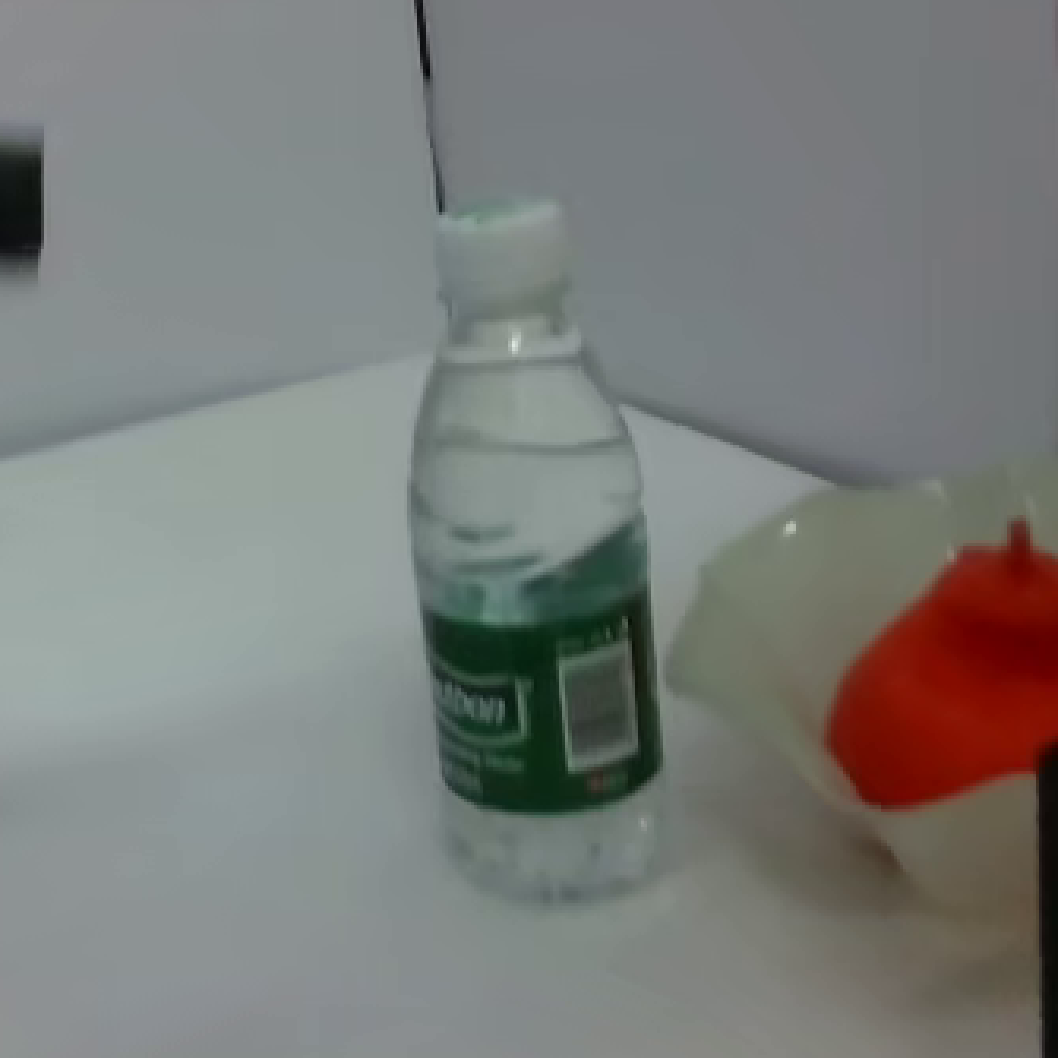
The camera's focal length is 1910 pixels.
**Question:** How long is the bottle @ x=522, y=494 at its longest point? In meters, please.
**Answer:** 0.177 m

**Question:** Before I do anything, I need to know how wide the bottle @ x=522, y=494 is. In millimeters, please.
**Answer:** 56 mm

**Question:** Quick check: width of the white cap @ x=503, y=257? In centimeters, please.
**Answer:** 3.1 cm

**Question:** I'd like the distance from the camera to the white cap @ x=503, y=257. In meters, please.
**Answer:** 0.450 m

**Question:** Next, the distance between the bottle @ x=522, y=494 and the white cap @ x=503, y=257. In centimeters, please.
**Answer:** 5.7 cm

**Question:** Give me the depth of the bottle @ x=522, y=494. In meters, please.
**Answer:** 0.462 m

